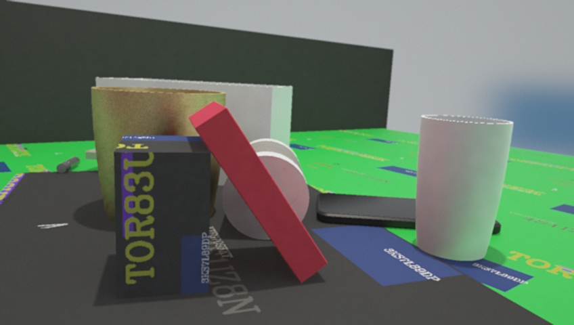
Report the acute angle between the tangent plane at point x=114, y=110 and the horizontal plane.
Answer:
Roughly 89°
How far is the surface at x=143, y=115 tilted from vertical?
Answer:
Roughly 2°
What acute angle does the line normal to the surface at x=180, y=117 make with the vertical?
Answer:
Roughly 88°
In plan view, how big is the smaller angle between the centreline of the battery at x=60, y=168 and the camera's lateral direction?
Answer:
Roughly 83°
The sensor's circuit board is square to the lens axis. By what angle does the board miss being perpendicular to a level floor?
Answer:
Roughly 11°
